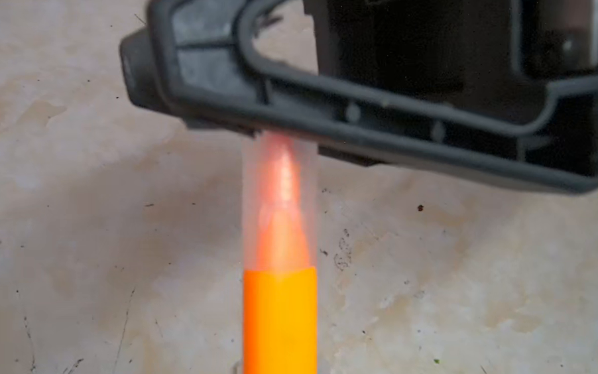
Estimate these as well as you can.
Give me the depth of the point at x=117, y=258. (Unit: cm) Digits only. 31.2
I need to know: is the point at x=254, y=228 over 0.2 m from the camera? no
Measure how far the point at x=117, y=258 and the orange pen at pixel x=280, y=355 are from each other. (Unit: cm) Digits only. 27.0
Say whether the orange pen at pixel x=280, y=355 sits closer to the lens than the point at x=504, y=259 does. yes
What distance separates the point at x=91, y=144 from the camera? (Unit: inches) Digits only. 15.0
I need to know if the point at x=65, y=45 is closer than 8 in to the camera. no
